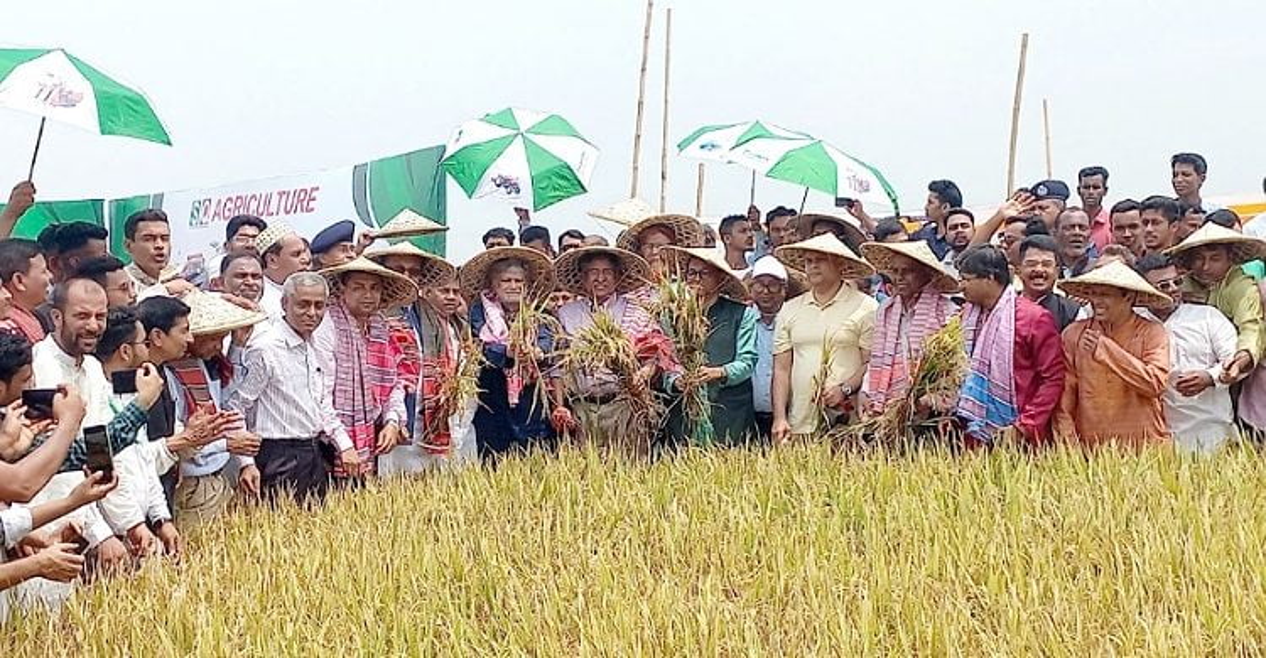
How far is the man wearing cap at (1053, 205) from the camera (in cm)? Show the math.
Endpoints: (1050, 178), (1050, 231)
Real span ≈ 27.1 cm
Span in pixels = 231 - 178 = 53 px
Focal length ≈ 1290 px
Distance from the camera = focal length * real span / span in pixels = 1290 * 27.1 / 53 = 659.6 cm
